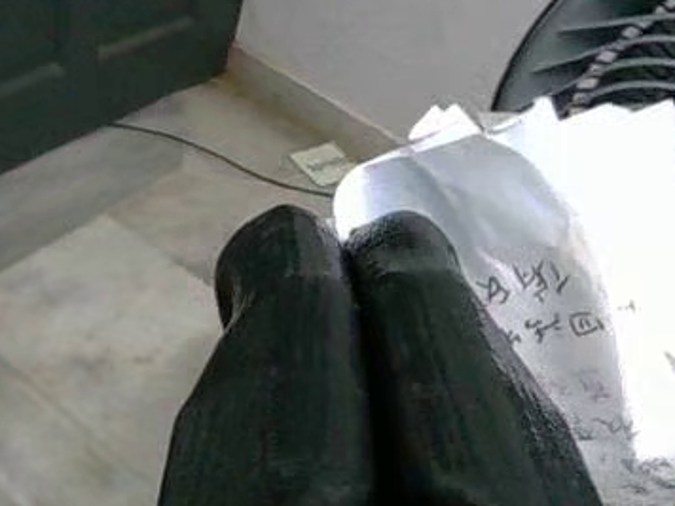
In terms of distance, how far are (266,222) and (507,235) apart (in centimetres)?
3.3

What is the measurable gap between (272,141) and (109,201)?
33.0 centimetres

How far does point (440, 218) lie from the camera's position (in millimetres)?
108

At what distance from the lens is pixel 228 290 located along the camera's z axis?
90 mm

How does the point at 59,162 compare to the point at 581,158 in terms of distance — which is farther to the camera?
the point at 59,162

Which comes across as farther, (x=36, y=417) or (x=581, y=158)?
(x=36, y=417)

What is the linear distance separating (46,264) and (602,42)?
0.871 meters

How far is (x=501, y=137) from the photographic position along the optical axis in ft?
0.349

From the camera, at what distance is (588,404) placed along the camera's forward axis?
0.109 m

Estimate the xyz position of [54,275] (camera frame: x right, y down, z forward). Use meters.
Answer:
(-0.386, 0.031, 1.030)

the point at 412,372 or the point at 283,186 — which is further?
the point at 283,186

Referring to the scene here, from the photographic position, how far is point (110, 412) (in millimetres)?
918

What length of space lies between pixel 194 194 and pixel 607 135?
113.4 cm

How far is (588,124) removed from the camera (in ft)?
0.375

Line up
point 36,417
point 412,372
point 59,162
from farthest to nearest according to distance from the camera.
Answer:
1. point 59,162
2. point 36,417
3. point 412,372

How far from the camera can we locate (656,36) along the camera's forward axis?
0.334m

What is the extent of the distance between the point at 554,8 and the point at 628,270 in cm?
27.2

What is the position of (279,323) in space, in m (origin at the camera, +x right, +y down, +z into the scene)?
(-0.005, 0.006, 0.069)

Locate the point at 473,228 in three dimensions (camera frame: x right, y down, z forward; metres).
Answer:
(0.018, -0.003, 0.107)

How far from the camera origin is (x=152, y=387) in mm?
955

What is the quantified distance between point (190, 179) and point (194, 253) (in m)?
0.164

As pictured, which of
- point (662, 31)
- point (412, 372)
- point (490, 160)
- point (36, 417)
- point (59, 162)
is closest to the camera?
point (412, 372)

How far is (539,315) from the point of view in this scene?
4.27 inches
